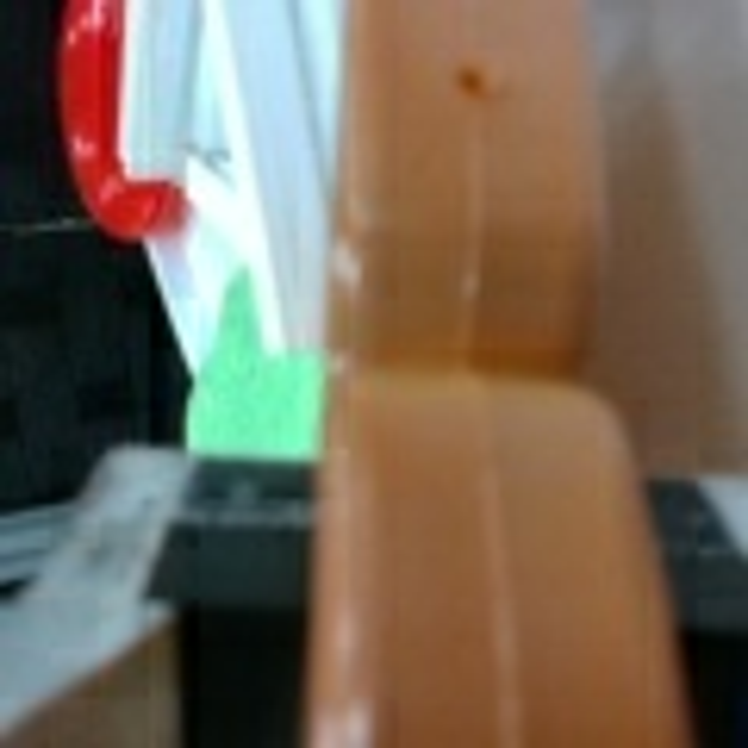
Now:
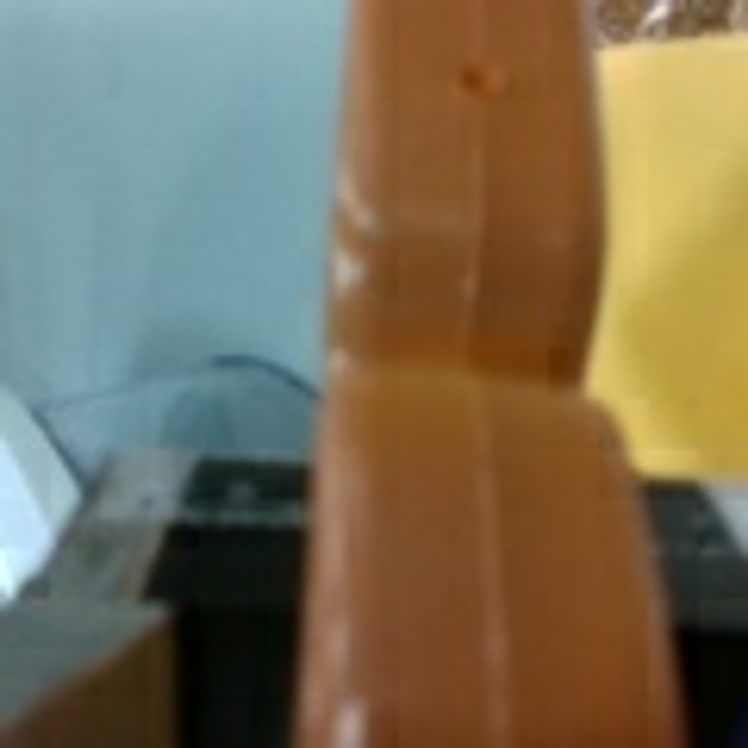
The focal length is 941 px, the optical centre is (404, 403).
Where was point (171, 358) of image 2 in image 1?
out of view
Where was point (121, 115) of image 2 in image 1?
out of view
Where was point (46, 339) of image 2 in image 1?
out of view
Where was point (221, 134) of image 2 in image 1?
out of view
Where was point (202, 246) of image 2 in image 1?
out of view
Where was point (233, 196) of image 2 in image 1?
out of view
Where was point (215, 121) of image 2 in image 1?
out of view
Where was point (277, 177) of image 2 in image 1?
out of view
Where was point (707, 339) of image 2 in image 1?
out of view
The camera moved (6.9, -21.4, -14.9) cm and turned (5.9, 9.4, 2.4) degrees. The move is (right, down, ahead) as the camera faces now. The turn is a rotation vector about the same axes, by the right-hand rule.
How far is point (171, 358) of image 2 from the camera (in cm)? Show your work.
Match in image 1: out of view, so can't triangulate
Depth by eye ≈ 35.4 cm
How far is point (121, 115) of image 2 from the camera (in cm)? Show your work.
Match in image 1: out of view, so can't triangulate
Depth by eye ≈ 35.6 cm
